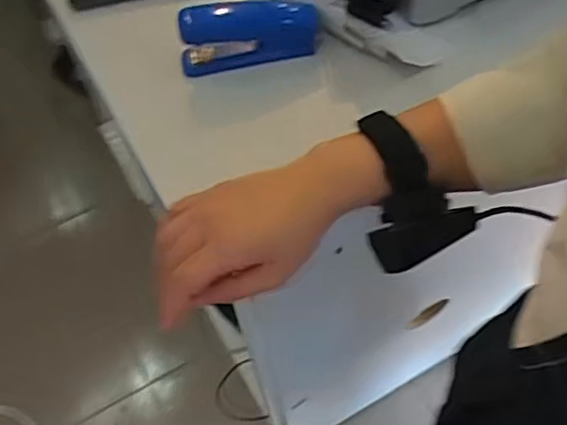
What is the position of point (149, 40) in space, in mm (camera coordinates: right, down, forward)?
(-131, -168, 598)

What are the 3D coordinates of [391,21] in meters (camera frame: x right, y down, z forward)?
(0.099, -0.175, 0.559)

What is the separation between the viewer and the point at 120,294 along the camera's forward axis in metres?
1.445

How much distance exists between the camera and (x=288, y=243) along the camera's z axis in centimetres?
38.4

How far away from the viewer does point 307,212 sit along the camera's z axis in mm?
378

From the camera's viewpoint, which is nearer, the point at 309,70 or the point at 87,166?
the point at 309,70

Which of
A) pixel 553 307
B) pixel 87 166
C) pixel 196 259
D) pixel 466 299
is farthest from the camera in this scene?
pixel 87 166

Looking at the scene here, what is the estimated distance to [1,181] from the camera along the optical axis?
5.703ft

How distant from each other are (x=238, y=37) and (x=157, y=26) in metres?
0.110

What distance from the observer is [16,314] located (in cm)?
141.1

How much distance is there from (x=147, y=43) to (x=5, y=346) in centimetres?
108.0

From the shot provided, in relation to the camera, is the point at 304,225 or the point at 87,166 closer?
the point at 304,225

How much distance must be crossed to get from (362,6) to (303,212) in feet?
0.907

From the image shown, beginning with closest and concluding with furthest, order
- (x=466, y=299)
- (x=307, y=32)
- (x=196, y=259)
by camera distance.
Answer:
(x=196, y=259) < (x=307, y=32) < (x=466, y=299)

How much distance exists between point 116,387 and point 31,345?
0.729 feet

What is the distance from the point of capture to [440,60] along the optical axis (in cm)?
52.8

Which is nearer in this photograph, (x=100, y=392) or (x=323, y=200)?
(x=323, y=200)

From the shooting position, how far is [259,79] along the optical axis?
543 millimetres

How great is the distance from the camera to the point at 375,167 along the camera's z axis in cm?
39.1

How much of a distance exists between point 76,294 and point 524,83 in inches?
49.39

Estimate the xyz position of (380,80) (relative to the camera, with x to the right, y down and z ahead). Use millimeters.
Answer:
(84, -115, 534)

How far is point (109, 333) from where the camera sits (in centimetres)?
147.3

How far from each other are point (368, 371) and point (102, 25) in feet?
2.076
